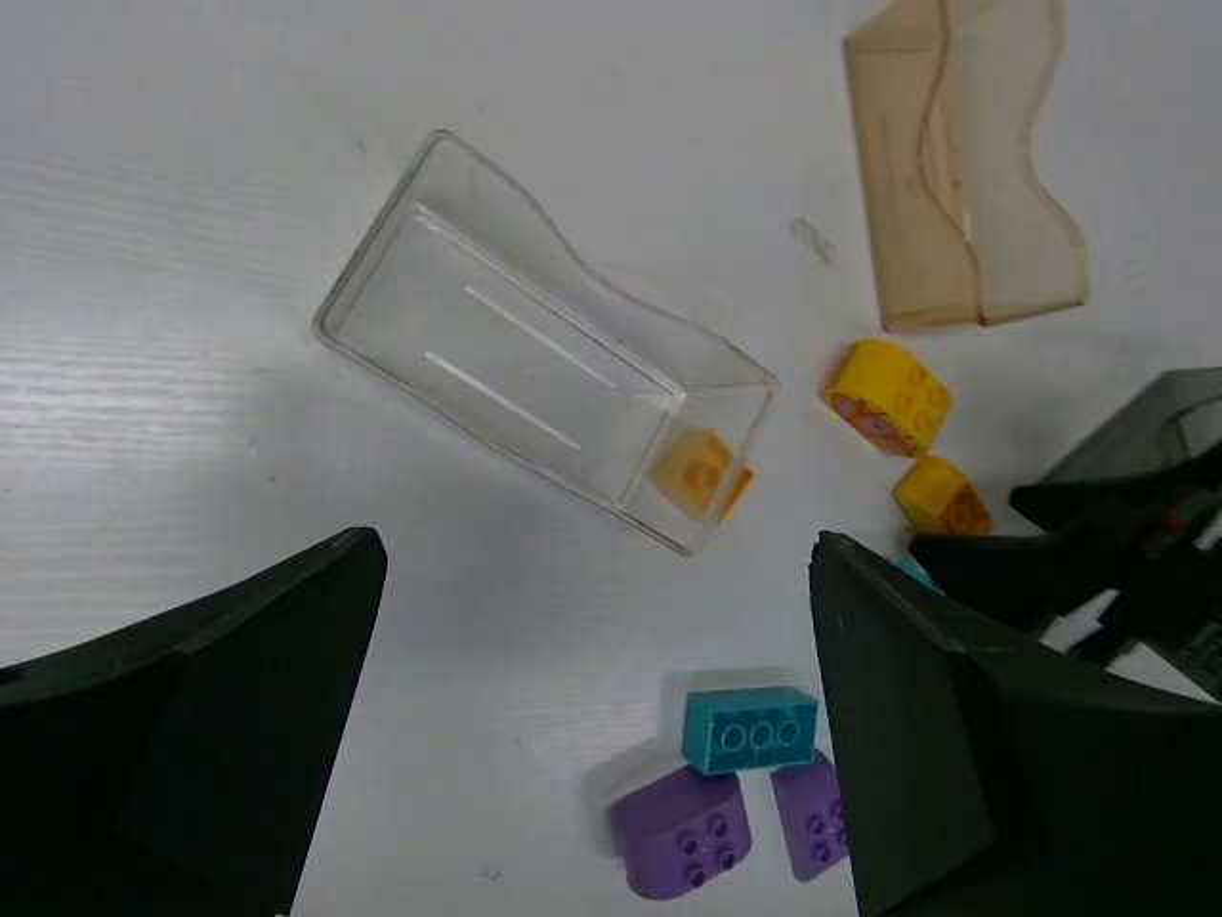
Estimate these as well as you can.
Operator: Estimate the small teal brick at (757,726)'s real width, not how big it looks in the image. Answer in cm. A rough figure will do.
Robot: 4 centimeters
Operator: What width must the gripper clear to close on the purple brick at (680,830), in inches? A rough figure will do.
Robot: 2 inches
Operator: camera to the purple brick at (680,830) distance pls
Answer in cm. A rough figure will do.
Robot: 32 centimeters
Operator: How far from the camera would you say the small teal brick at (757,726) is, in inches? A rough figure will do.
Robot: 14 inches
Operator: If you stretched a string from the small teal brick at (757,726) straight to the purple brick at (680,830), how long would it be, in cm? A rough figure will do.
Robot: 6 centimeters
